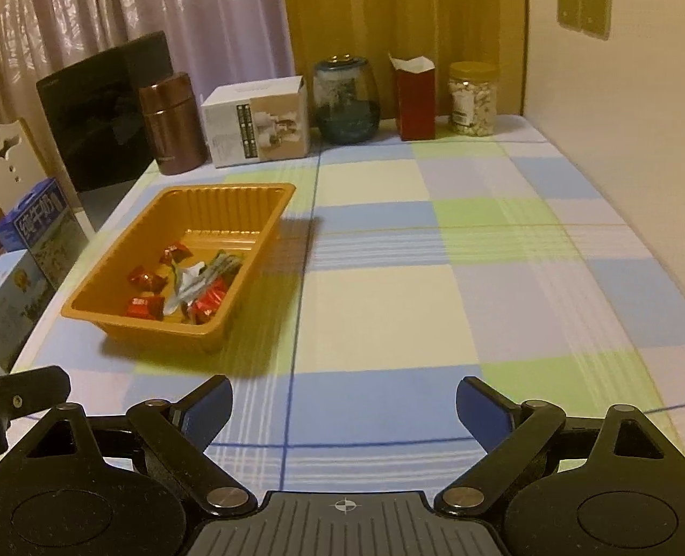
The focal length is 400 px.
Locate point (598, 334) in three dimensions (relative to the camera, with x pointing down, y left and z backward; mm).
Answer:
(57, -264, -351)

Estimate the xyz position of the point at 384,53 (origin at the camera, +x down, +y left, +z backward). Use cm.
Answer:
(-46.7, -8.6, -74.2)

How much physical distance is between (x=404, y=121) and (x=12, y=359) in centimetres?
100.3

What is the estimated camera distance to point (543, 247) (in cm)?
46.5

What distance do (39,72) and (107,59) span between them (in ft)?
3.867

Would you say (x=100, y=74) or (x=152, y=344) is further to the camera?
(x=100, y=74)

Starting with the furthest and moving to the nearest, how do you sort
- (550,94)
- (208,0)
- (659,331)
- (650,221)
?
(208,0)
(550,94)
(650,221)
(659,331)

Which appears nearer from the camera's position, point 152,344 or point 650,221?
point 152,344

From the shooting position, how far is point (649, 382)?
0.295m

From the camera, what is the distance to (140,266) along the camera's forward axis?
1.595 ft

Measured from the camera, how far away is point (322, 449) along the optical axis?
306mm

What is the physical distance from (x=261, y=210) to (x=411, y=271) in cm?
22.4

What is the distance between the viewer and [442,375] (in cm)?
34.7

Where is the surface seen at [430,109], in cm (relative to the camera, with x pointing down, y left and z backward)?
(-31.5, -16.5, -69.3)

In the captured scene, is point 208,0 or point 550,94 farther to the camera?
point 208,0

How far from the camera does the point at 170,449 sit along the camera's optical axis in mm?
69

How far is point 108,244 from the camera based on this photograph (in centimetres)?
58.3

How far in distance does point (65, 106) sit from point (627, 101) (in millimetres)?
1243

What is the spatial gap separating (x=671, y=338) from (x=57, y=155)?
2.433m

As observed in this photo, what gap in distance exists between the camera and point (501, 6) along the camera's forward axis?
65.5 cm

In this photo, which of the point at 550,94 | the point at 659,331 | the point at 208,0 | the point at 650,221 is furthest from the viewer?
the point at 208,0

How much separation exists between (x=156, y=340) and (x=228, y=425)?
122 millimetres

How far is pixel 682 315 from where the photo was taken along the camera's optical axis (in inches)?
13.58
